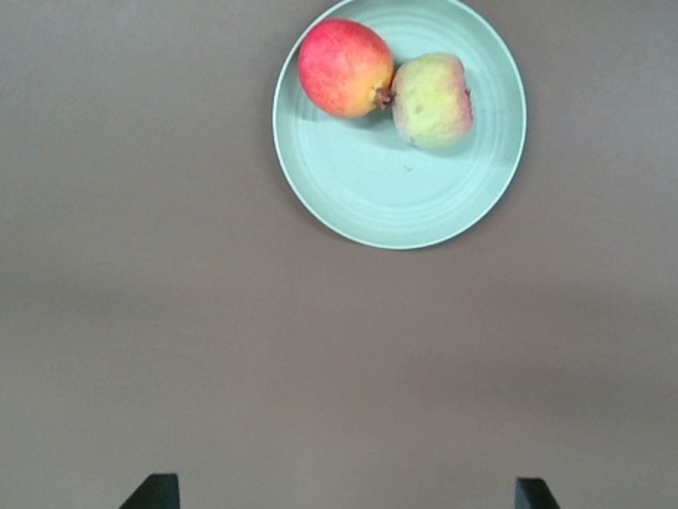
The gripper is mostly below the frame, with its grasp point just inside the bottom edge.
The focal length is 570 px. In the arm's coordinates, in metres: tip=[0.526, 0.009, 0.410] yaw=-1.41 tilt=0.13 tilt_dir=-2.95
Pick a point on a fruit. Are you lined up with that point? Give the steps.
Fruit: at (345, 59)
Going straight down, the gripper lands at: (372, 244)
Gap right in the picture ≈ -0.018 m
Gap up in the picture ≈ 0.159 m
Picture right, in the arm's axes = (cos(yaw), sin(yaw)) = (cos(-1.41), sin(-1.41)) = (0.160, -0.987)
Picture up, in the arm's axes = (-sin(yaw), cos(yaw)) = (0.987, 0.160)
Move = gap right * picture right + gap up * picture up = -0.018 * (0.160, -0.987) + 0.159 * (0.987, 0.160) = (0.154, 0.043) m
Goal = tip + move = (0.526, 0.009) + (0.154, 0.043) = (0.680, 0.052) m
Length of the move = sqrt(0.154^2 + 0.043^2) = 0.160 m
Lined up (within 0.02 m)? 0.160 >= 0.02, so no
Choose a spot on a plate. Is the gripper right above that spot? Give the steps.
Plate: at (383, 192)
Going straight down, the gripper lands at: (372, 244)
Gap right in the picture ≈ 0.012 m
Gap up in the picture ≈ 0.048 m
Picture right, in the arm's axes = (cos(yaw), sin(yaw)) = (cos(-1.41), sin(-1.41)) = (0.160, -0.987)
Picture up, in the arm's axes = (-sin(yaw), cos(yaw)) = (0.987, 0.160)
Move = gap right * picture right + gap up * picture up = 0.012 * (0.160, -0.987) + 0.048 * (0.987, 0.160) = (0.049, -0.004) m
Goal = tip + move = (0.526, 0.009) + (0.049, -0.004) = (0.575, 0.005) m
Length of the move = sqrt(0.049^2 + (-0.004)^2) = 0.049 m
Lined up (within 0.02 m)? 0.049 >= 0.02, so no
